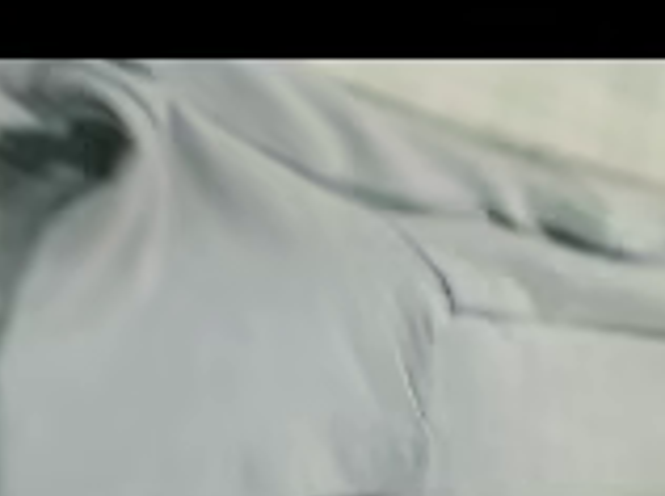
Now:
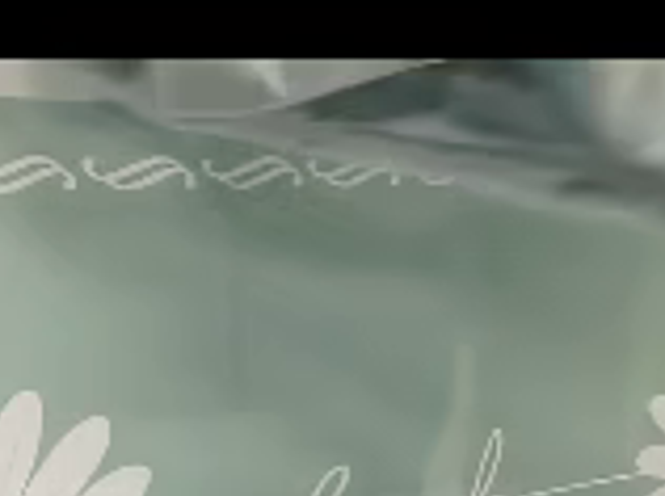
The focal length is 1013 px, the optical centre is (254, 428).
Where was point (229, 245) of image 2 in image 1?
out of view
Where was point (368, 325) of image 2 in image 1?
out of view
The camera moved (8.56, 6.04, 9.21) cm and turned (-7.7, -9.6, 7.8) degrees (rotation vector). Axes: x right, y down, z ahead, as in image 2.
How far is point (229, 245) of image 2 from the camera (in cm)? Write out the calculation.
Same point in image 1: out of view, so can't triangulate
Depth by eye ≈ 29.2 cm
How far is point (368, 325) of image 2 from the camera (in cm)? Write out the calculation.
Same point in image 1: out of view, so can't triangulate
Depth by eye ≈ 31.9 cm
